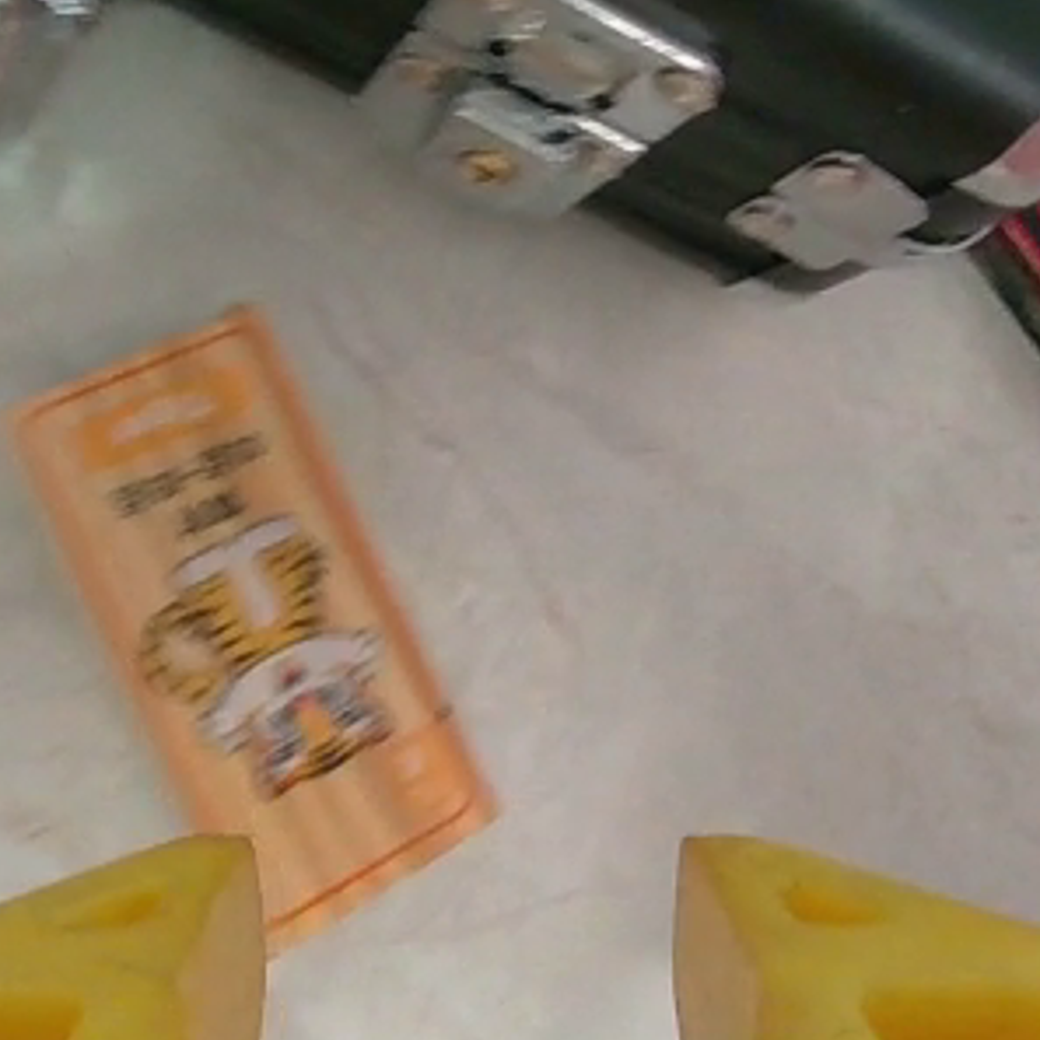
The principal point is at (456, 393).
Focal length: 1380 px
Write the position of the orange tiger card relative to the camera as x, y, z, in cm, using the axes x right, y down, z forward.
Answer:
(-2.1, 2.3, 13.8)
